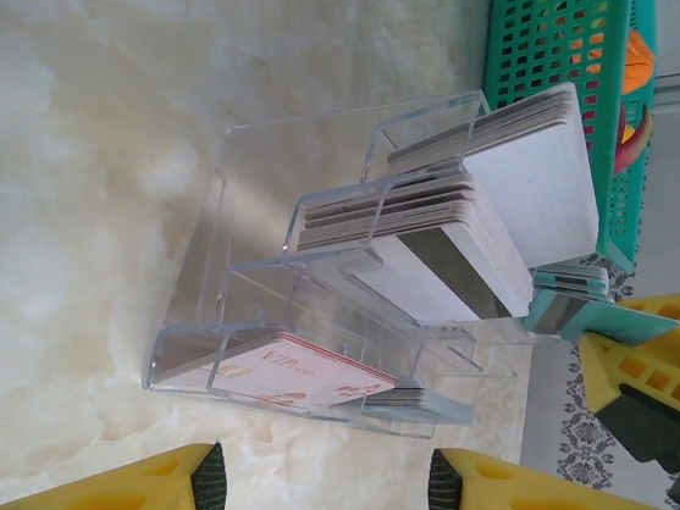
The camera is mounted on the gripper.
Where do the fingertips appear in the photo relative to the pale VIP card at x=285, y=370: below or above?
below

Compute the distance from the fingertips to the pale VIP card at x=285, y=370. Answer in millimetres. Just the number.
74

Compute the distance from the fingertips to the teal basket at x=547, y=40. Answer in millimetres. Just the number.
383

